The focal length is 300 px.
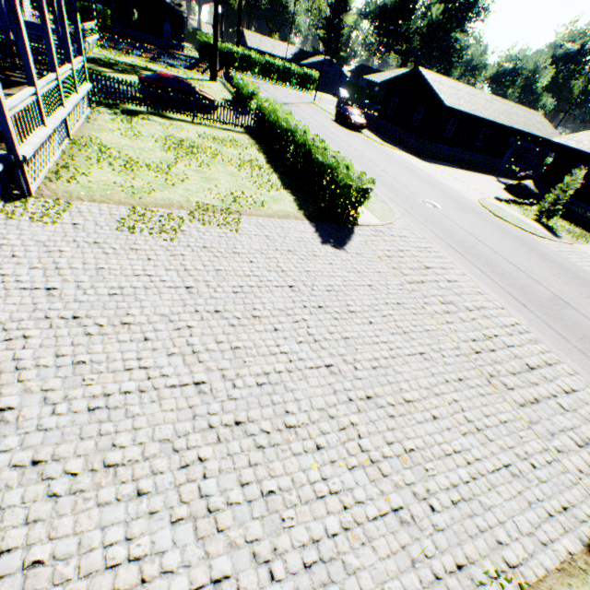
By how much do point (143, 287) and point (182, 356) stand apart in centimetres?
206

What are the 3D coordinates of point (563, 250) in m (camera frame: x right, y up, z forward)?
(15.04, 2.50, 16.52)

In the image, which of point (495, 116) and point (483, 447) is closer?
point (483, 447)

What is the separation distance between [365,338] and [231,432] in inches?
145

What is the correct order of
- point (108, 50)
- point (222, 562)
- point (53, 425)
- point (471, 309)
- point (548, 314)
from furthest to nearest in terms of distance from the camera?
point (108, 50) → point (548, 314) → point (471, 309) → point (53, 425) → point (222, 562)

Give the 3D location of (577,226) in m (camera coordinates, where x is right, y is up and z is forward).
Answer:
(21.81, 5.30, 22.77)

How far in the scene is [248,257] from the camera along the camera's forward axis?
818 centimetres

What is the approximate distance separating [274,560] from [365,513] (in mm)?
1380

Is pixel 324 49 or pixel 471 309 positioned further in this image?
pixel 324 49

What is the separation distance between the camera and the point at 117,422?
4.19 meters

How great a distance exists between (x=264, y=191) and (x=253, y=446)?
10.2 meters

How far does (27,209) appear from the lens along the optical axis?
7305mm

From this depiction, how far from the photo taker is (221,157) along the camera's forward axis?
1395cm

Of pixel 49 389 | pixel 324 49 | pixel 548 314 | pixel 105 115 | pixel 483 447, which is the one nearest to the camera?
pixel 49 389

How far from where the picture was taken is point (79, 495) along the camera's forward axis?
3.49 m

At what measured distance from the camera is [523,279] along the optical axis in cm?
1188

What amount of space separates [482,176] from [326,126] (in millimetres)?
16429

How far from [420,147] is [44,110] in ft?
107

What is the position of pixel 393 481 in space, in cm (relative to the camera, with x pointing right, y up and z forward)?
(151, -286, 453)

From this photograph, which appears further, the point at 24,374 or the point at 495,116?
the point at 495,116

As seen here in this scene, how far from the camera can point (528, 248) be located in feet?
50.0

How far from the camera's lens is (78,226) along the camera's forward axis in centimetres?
735

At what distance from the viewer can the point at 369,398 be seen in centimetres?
559
